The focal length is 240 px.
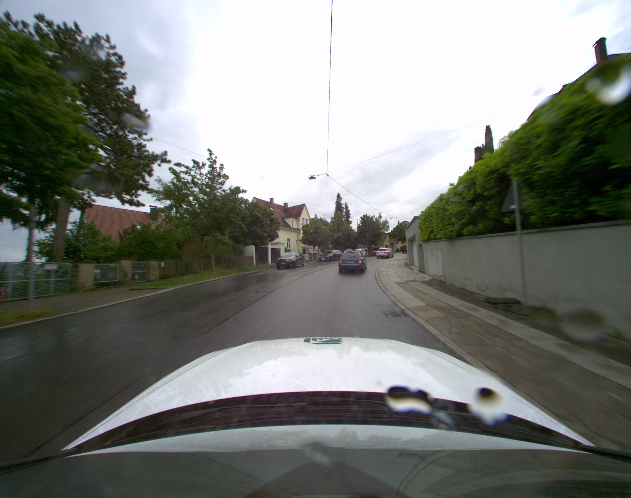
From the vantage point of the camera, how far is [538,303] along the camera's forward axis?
15.9 ft

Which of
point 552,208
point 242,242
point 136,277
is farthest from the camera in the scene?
point 242,242

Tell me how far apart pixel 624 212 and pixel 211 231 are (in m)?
16.6

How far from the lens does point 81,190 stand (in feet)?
23.1

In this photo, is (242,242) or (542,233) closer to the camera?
(542,233)

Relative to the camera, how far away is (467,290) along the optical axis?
7517 millimetres

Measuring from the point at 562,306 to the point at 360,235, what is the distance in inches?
1783

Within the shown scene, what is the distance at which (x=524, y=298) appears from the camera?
5205mm

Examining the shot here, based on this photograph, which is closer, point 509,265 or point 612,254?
point 612,254

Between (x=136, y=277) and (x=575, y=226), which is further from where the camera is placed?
(x=136, y=277)

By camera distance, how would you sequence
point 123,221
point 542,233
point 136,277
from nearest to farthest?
point 542,233 < point 136,277 < point 123,221

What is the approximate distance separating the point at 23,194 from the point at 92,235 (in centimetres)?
1829

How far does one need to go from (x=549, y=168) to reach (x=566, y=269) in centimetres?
181

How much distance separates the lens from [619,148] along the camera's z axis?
3094 mm

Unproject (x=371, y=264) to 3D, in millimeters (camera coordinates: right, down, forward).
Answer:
(5049, 1629, 23218)

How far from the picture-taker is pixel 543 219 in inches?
177

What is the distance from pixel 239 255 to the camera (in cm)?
2668

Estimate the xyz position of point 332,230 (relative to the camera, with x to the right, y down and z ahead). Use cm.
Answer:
(213, -281, 3952)

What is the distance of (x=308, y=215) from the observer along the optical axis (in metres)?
42.8

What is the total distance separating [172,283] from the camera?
11.8m

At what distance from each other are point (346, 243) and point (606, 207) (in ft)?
126

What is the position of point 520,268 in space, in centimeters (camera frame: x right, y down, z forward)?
(446, 46, 525)

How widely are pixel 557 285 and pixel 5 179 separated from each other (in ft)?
42.8
